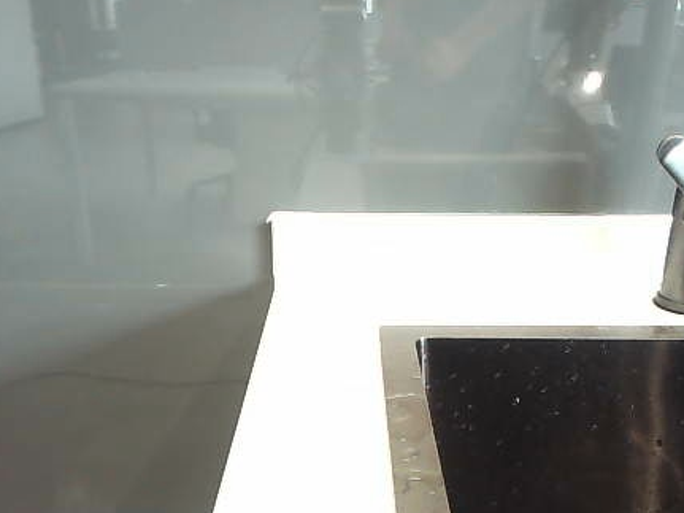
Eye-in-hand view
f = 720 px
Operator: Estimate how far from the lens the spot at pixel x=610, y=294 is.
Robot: 60.0 centimeters from the camera.
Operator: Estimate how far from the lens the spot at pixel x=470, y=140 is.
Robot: 60.7 centimeters from the camera.
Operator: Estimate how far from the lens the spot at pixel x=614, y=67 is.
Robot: 58.8 centimeters from the camera.
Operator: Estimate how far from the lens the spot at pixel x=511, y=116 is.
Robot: 60.1 centimeters from the camera.
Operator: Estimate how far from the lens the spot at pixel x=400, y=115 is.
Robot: 60.1 centimeters from the camera.
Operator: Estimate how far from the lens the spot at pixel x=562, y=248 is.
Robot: 61.8 centimeters from the camera.
